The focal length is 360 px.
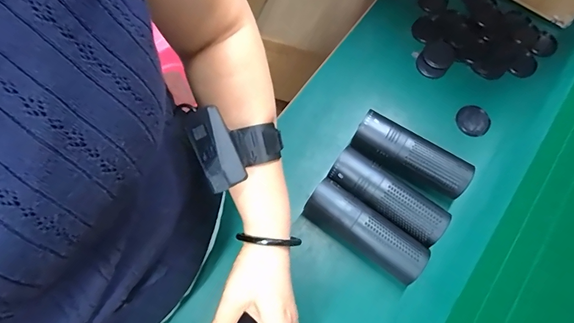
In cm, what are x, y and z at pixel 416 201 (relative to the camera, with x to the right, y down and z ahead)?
(16.9, 5.2, 46.8)

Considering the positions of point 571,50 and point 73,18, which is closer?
point 73,18

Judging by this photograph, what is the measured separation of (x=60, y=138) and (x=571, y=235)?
101.5 centimetres

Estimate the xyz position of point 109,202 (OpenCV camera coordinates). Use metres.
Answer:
(-0.088, 0.020, 0.180)

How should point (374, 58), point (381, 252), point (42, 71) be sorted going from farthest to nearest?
point (374, 58), point (381, 252), point (42, 71)

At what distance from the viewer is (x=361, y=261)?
50.0 cm

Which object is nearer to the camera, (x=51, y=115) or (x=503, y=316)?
(x=51, y=115)

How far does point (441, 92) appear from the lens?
578 millimetres

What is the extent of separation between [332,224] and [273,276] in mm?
179

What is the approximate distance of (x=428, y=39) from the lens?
0.606m

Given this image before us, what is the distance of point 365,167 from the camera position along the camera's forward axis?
1.596 ft

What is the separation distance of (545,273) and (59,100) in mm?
1015

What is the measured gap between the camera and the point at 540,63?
0.589 meters

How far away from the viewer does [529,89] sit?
0.574 meters

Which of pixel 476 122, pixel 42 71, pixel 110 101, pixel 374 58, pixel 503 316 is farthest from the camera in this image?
pixel 503 316

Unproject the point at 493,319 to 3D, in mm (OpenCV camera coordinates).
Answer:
(492, 376, 859)

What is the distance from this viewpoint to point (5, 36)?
0.134 metres

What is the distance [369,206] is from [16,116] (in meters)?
0.410

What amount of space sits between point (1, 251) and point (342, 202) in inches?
14.67

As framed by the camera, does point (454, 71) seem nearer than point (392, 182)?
No

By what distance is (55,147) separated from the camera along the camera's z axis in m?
0.149

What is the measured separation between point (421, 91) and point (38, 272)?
55.8 centimetres

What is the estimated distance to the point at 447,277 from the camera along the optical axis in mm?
493
